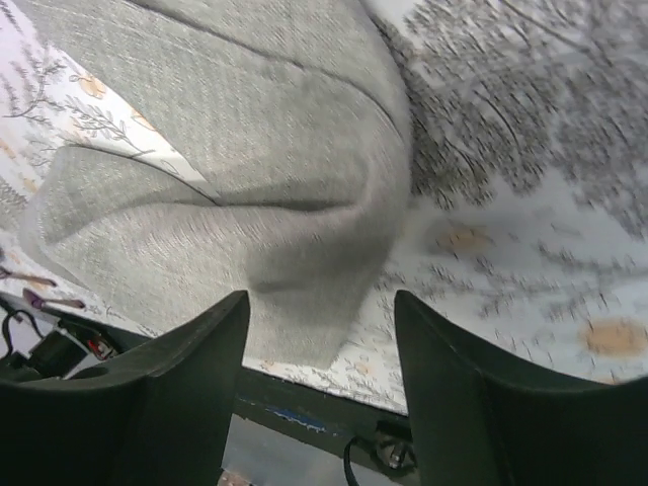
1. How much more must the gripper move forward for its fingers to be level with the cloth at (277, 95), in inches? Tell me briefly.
Close to 2.0 in.
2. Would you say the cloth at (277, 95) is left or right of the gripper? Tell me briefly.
Left for the cloth at (277, 95).
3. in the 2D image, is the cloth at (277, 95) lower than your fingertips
No.
